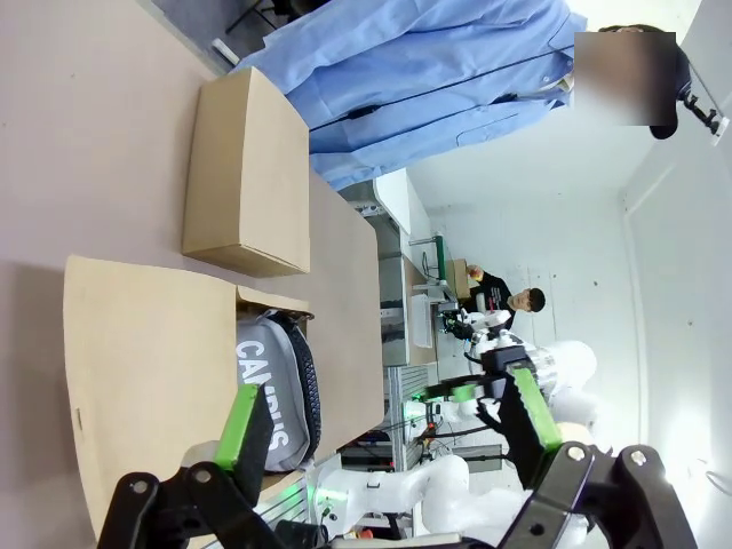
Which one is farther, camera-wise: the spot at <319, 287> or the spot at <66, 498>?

spot at <319, 287>

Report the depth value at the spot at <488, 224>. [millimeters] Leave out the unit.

3956

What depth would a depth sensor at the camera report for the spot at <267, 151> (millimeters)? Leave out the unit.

495

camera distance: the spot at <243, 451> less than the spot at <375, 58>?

Yes.

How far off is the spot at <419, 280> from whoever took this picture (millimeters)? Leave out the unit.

2307

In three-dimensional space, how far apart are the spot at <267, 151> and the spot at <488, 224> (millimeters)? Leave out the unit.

3732

